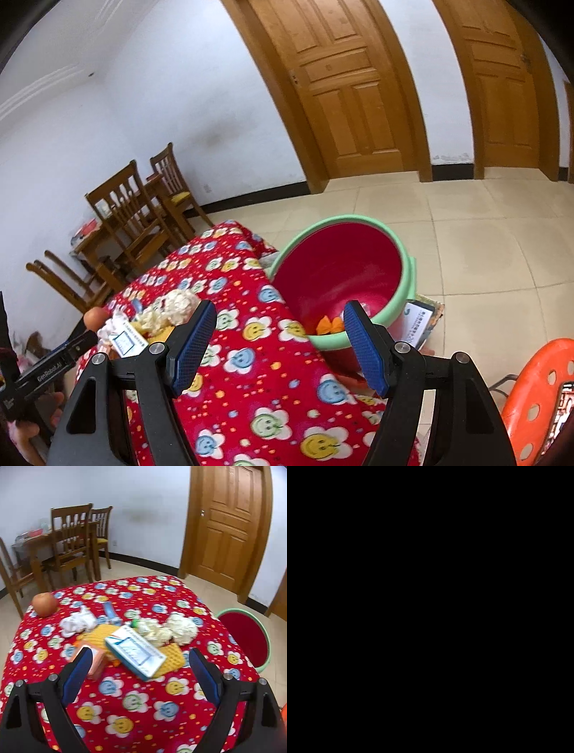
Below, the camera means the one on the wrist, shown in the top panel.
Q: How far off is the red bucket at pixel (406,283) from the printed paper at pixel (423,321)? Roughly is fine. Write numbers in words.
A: Twenty-five centimetres.
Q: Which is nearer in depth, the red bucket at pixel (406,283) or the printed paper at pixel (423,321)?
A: The red bucket.
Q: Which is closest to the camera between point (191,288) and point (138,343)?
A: Point (138,343).
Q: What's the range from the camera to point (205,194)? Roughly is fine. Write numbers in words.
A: Two hundred thirty-two centimetres.
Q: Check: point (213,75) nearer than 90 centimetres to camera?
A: No.
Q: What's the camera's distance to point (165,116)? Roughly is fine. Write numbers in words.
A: One hundred seventy-five centimetres.
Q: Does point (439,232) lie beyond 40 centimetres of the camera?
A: Yes.
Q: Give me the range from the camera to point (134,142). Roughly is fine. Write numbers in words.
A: Two hundred fourteen centimetres.
